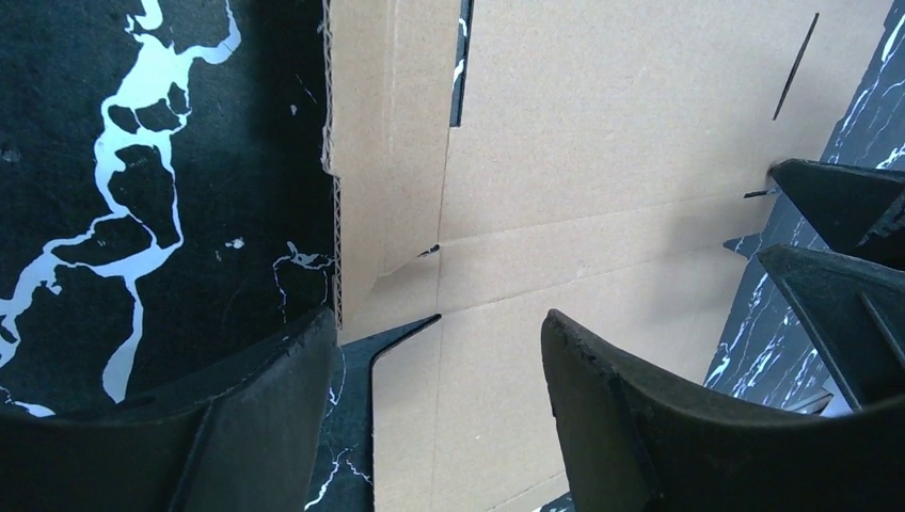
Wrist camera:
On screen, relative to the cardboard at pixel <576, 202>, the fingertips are lower.
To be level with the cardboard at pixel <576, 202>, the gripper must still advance 0.056 metres.
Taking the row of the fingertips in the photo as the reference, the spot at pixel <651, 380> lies below it.
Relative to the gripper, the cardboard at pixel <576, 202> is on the right.
